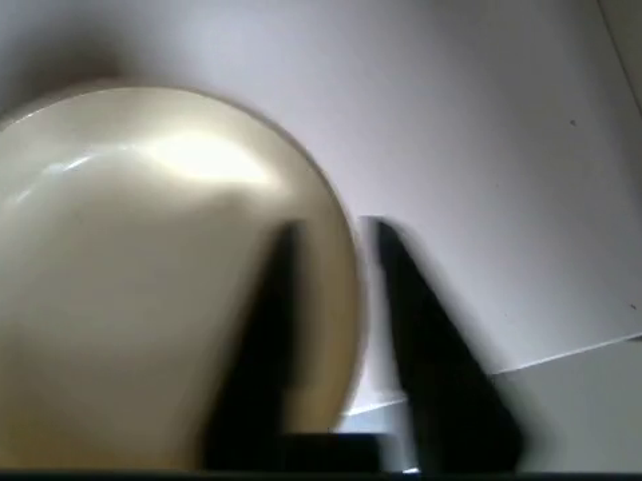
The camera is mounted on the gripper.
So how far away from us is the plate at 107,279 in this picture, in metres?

0.144 m

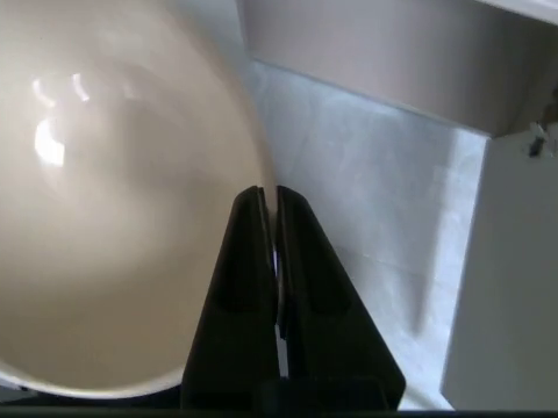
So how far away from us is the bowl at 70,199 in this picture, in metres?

0.160 m

